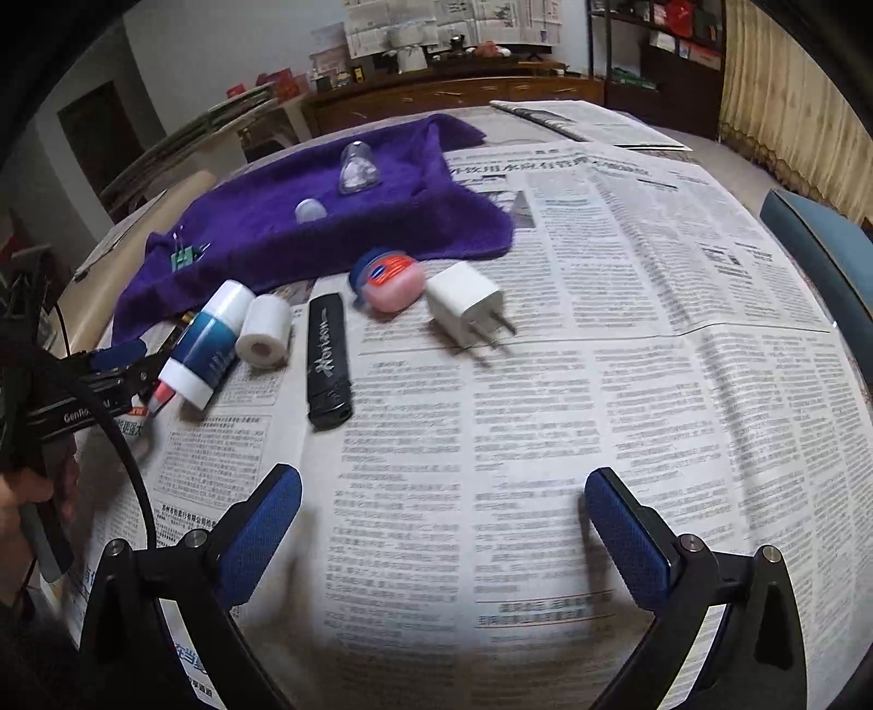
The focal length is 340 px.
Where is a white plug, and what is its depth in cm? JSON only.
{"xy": [465, 301], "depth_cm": 14.4}
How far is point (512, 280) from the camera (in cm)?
18.2
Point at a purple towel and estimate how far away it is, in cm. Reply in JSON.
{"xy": [419, 213], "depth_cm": 18.3}
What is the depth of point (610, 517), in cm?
8.6
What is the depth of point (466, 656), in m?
0.088
